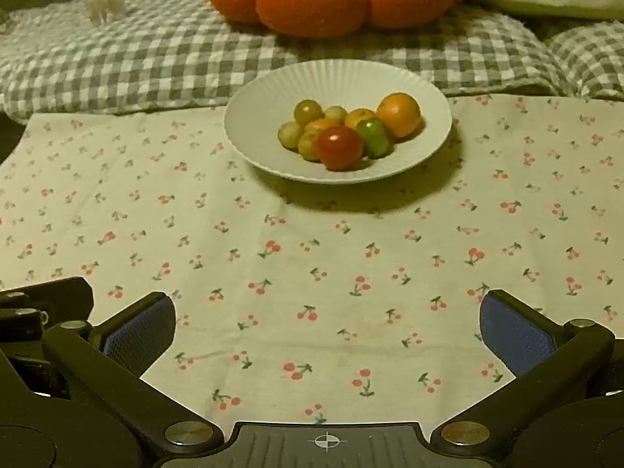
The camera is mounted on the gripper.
Q1. What does the orange near [398, 115] measure across, in cm? A rough figure will do.
A1. 4

Q2. open gripper how much for the red tomato near [340, 147], in cm? A rough figure will do.
A2. 4

Q3. What's the spatial distance between the tablecloth near [391, 251] and the red tomato near [340, 147], in cm? A rough figure will do.
A3. 10

Q4. What is the distance between the white plate near [264, 100] and the orange near [398, 115], measured point to point, in cm? A rough figure will do.
A4. 14

Q5. depth of the orange near [398, 115]
(in cm) A rough figure will do.
A5. 41

Q6. For my depth test, please say which of the checked blanket near [138, 55] and the red tomato near [340, 147] is the farther object.
A6. checked blanket

